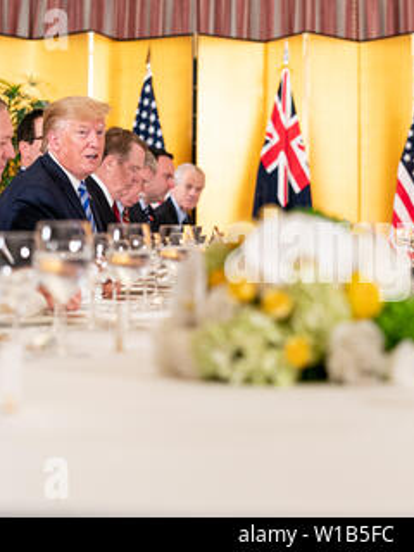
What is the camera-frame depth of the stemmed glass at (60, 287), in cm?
158.4
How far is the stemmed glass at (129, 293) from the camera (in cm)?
203.8
